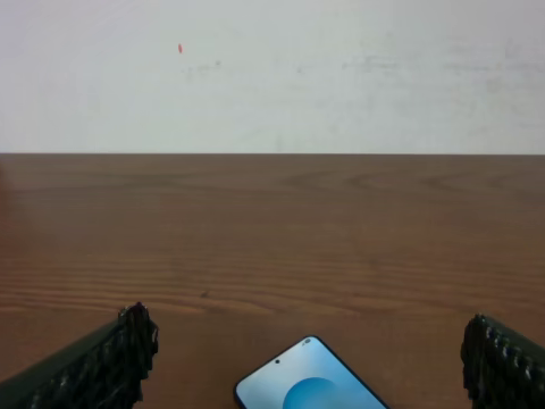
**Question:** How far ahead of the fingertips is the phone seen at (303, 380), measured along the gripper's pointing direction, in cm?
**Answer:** 11cm.

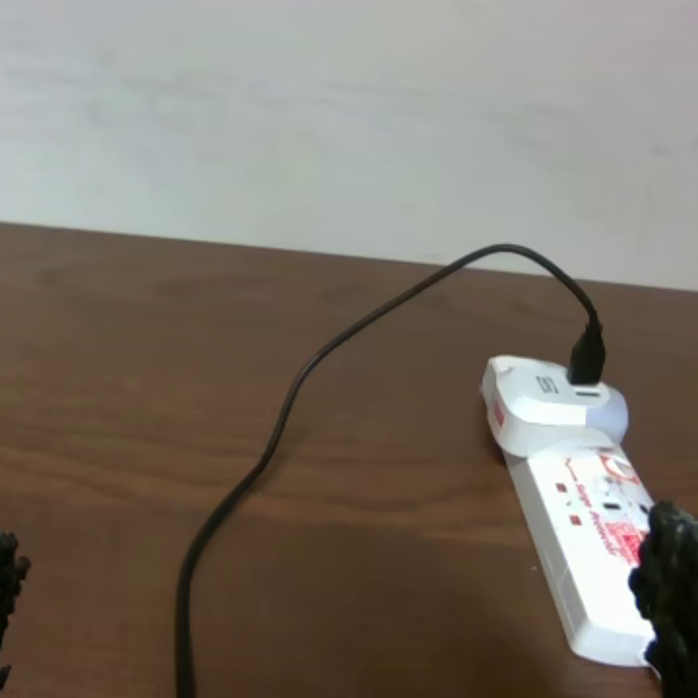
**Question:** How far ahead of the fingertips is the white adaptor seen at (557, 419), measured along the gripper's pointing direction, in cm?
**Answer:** 21cm.

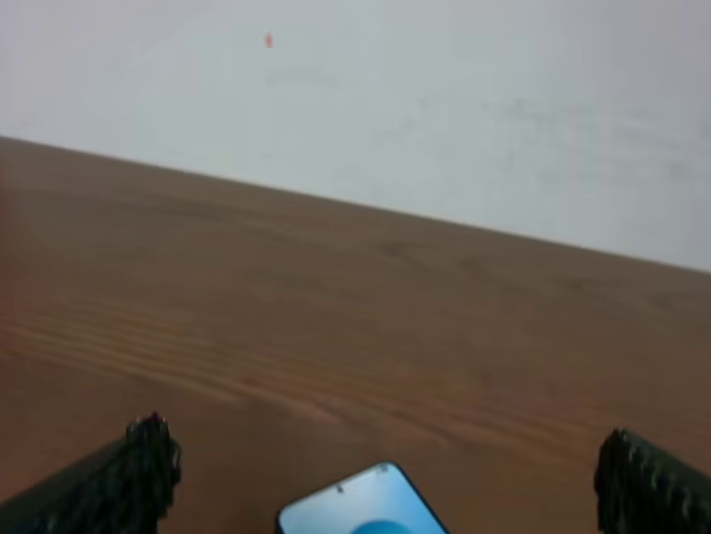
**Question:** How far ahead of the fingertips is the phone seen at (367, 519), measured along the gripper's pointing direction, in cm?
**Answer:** 11cm.

